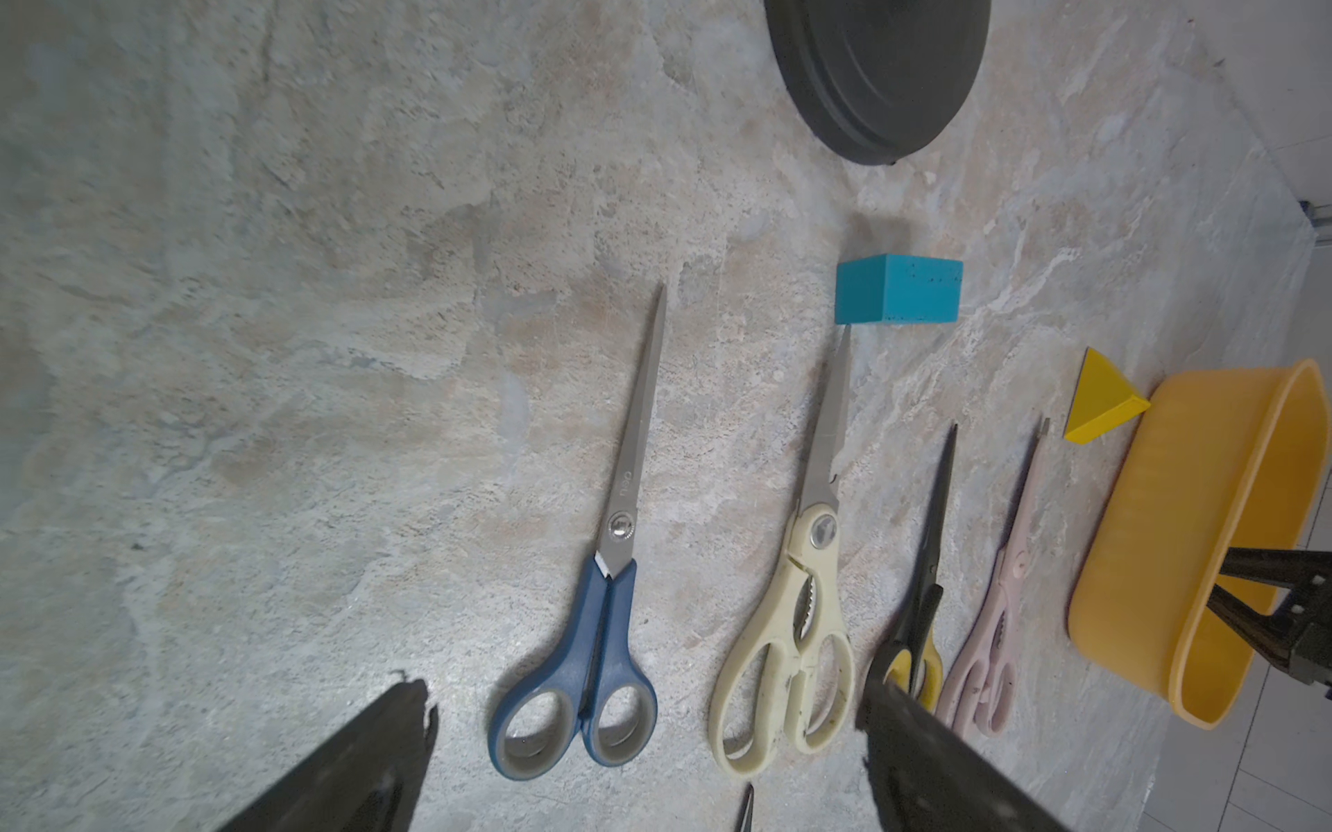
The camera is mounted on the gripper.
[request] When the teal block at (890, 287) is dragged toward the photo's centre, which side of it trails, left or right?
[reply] right
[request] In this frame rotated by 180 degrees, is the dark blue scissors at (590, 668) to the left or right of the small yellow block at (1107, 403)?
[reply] right
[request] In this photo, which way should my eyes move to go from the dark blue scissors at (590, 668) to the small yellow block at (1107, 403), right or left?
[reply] right
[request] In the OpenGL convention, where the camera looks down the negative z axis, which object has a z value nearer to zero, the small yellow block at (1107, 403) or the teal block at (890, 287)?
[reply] the teal block
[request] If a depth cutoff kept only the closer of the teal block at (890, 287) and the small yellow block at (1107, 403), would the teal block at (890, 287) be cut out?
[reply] no
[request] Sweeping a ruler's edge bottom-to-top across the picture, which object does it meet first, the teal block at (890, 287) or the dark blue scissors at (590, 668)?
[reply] the dark blue scissors
